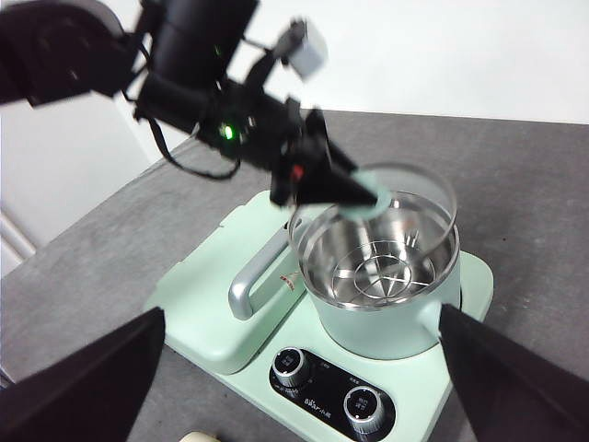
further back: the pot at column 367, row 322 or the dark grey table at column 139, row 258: the dark grey table
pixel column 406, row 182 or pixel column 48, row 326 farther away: pixel column 48, row 326
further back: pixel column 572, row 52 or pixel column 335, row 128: pixel column 335, row 128
